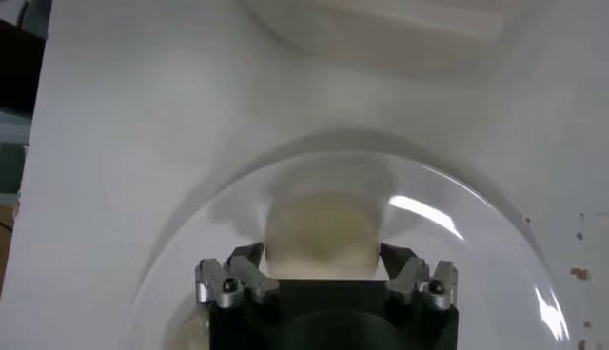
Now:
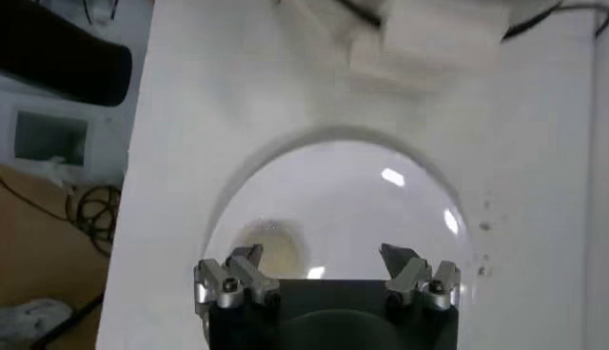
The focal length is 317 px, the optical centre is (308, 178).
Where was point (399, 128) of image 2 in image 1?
[424, 126]
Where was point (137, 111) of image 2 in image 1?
[37, 129]
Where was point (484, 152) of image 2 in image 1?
[563, 153]
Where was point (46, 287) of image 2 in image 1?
hidden
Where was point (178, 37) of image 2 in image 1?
[94, 21]
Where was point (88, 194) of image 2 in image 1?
hidden
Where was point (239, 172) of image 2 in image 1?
[184, 208]
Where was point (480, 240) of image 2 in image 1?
[569, 292]
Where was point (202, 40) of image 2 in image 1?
[127, 22]
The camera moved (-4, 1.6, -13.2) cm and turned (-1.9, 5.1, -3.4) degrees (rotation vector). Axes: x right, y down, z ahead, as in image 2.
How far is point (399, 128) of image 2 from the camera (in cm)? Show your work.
In image 1: (424, 126)
Lens distortion: small
Without the rotation = (424, 126) rotated by (1.9, -5.1, 3.4) degrees = (397, 123)
Parallax in y = 123 − 128 = -5 px, too small to triangulate
Estimated depth ≈ 40.2 cm
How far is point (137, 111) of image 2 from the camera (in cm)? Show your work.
In image 1: (37, 129)
Lens distortion: small
Without the rotation = (37, 129) rotated by (1.9, -5.1, 3.4) degrees = (-14, 95)
Parallax in x = -14 − 137 = -151 px
Pixels from centre = -14 − 308 = -322 px
Depth = (focal length × move right − pixels from centre × move ahead) / parallax = (317 × (-4) − (-322) × (-13.2)) / (-151) = (-1268 − 4250.4) / (-151) = -5518.4 / (-151) = 36.5 cm
